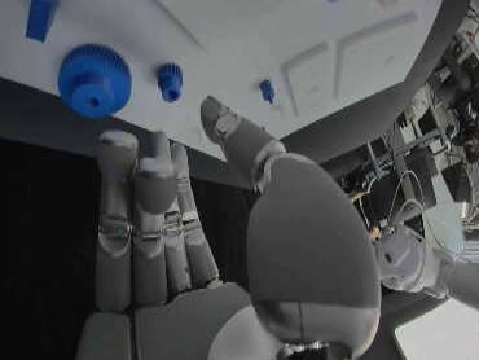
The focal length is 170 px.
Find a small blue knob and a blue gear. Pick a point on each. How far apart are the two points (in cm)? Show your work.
Small blue knob: at (170, 80), depth ~ 12.3 cm
Blue gear: at (93, 80), depth ~ 9.6 cm
Gap in the image plane ~ 5.2 cm
Depth gap = 12.3 - 9.6 = 2.7 cm
Distance = sqrt(gap in the image plane**2 + depth gap**2) = sqrt(5.2**2 + 2.7**2) = 5.9 cm
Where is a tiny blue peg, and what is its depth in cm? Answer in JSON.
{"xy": [268, 90], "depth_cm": 17.3}
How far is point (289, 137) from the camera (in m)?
0.344
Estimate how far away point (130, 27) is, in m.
0.091
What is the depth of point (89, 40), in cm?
8.5
